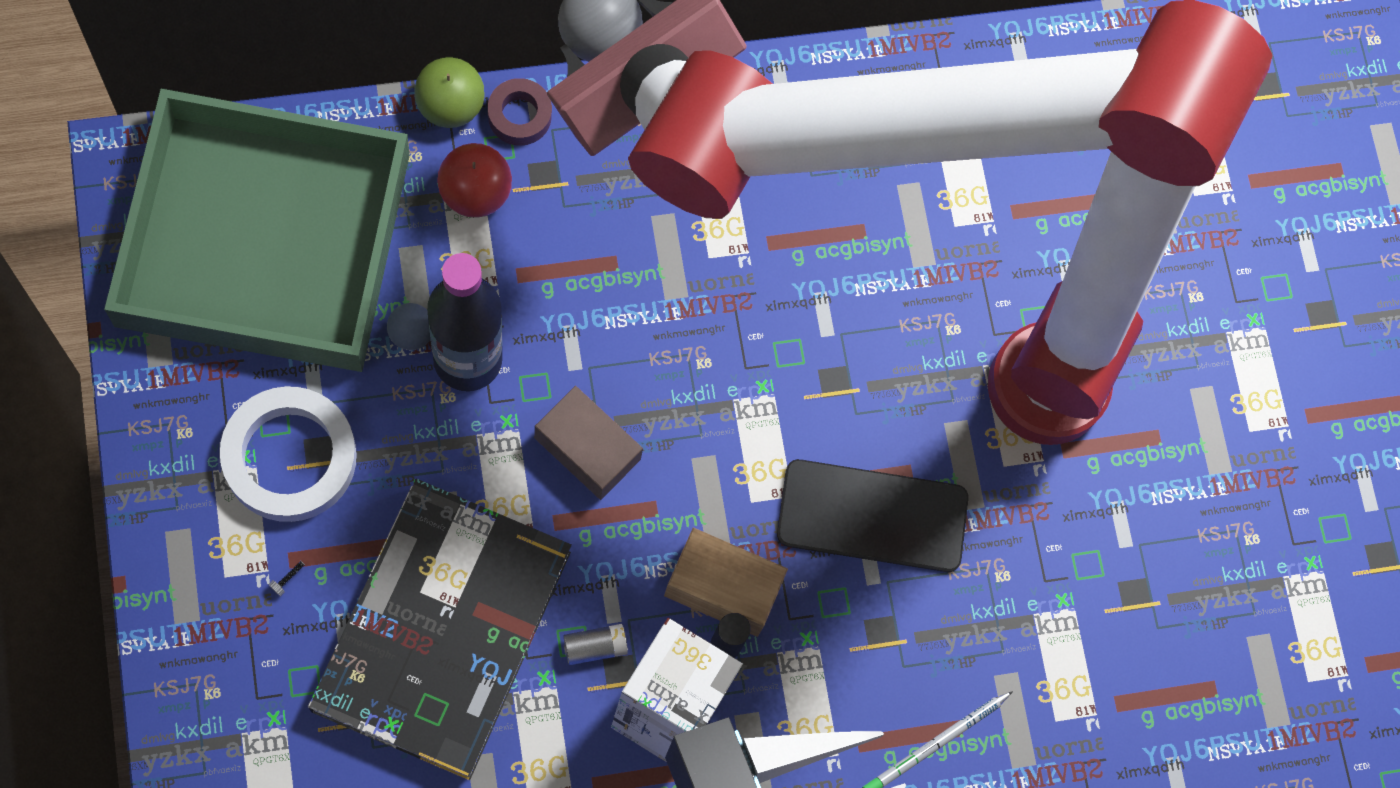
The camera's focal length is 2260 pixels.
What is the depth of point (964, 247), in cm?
203.2
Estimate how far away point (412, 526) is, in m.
1.891
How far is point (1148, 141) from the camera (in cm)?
142.3
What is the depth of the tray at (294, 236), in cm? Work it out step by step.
Real size ~ 22.2 cm
Edges: (131, 206), (387, 253)
Size in the image = sqrt((387 - 131)**2 + (253 - 206)**2) = 260 px
Depth = focal length * real size / size in the image = 2260 * 22.2 / 260 = 193.0 cm
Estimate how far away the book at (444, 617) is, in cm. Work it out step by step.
Real size ~ 21.1 cm
Edges: (388, 745), (492, 511)
Size in the image = sqrt((492 - 388)**2 + (745 - 511)**2) = 256 px
Depth = focal length * real size / size in the image = 2260 * 21.1 / 256 = 186.3 cm
